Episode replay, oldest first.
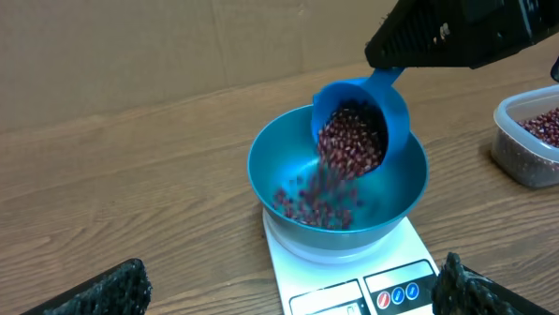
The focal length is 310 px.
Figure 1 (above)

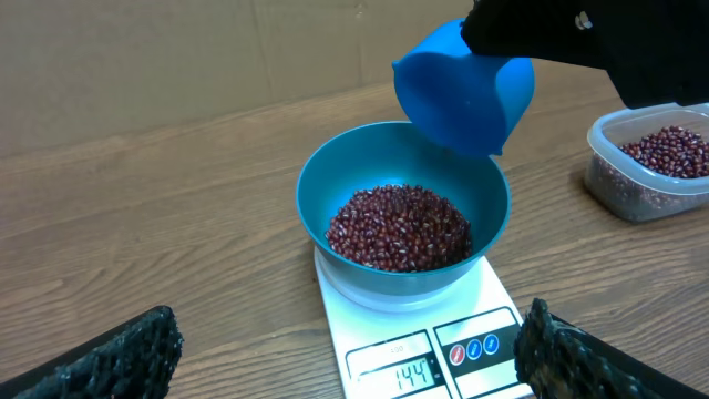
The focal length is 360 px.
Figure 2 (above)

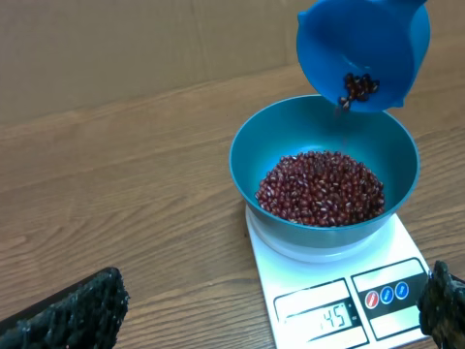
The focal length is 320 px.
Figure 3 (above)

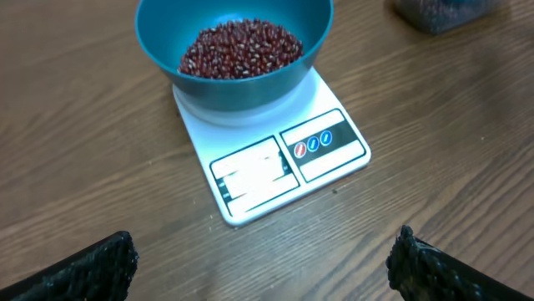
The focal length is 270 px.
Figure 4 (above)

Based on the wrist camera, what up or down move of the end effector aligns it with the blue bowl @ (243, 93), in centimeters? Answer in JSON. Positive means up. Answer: {"up_cm": 2.0}
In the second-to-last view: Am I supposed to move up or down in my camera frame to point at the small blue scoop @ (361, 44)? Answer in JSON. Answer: {"answer": "up"}
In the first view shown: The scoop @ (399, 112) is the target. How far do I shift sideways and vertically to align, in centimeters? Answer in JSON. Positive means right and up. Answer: {"right_cm": 8.4, "up_cm": 0.4}
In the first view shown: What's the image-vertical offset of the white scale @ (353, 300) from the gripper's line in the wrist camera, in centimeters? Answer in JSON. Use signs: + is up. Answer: {"up_cm": -15.8}
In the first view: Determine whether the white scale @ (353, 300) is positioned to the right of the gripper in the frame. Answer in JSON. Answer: {"answer": true}
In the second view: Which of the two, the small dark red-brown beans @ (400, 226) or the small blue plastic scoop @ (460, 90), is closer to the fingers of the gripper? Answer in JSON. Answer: {"answer": "small blue plastic scoop"}
